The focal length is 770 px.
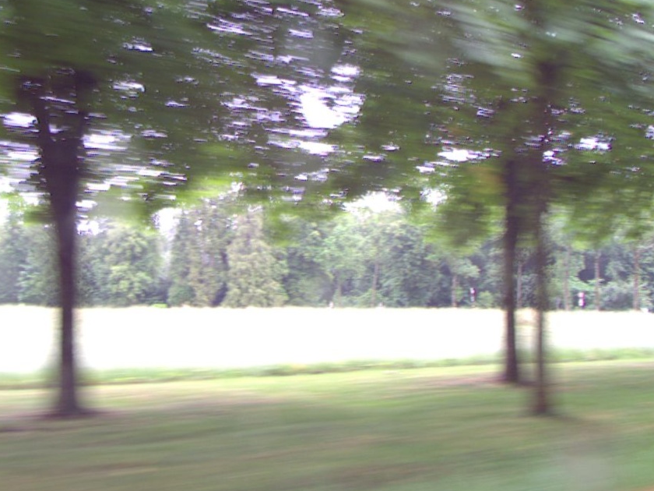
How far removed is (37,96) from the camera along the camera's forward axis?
11084 millimetres

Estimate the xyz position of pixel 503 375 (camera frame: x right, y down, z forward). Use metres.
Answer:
(3.76, 2.74, 17.54)

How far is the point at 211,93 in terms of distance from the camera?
22.4 feet

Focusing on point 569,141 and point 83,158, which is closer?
point 83,158

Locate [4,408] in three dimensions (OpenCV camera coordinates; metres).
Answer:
(-4.92, 2.40, 11.02)

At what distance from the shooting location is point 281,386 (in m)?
15.8

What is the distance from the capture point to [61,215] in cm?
1130

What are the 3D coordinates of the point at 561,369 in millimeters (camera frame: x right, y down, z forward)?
(5472, 2864, 19337)

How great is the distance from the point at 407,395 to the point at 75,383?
227 inches

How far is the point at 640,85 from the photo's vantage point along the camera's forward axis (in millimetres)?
9600

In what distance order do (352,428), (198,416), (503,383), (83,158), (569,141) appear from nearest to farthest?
(352,428)
(198,416)
(83,158)
(503,383)
(569,141)

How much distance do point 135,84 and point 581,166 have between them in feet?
51.7

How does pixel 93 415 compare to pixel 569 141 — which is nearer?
pixel 93 415

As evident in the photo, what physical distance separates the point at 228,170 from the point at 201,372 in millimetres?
5585

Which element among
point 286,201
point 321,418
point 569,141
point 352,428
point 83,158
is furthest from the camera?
point 569,141

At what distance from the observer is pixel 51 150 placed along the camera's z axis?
11141 millimetres

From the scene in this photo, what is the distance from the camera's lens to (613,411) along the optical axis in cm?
1120

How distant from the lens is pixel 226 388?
1515 cm

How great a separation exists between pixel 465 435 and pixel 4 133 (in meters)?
10.1

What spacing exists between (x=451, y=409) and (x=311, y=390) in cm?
454

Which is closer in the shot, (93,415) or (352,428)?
(352,428)

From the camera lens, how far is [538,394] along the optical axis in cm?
1095

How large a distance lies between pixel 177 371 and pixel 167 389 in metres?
3.80
